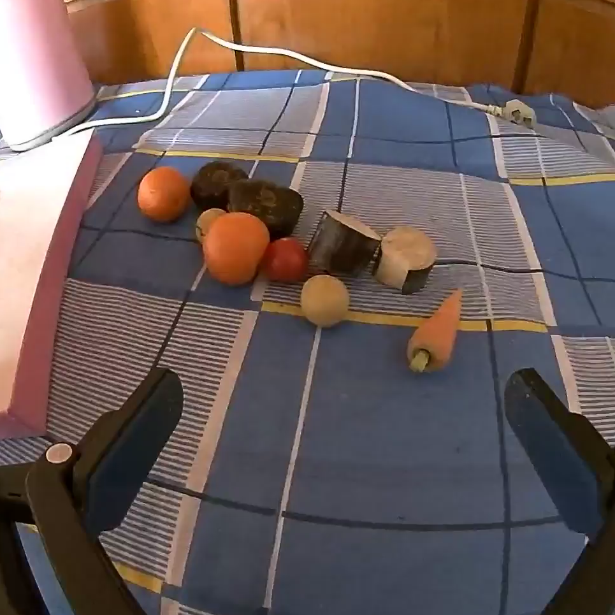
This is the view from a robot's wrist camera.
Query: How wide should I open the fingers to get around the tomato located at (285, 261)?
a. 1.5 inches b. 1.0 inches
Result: b.
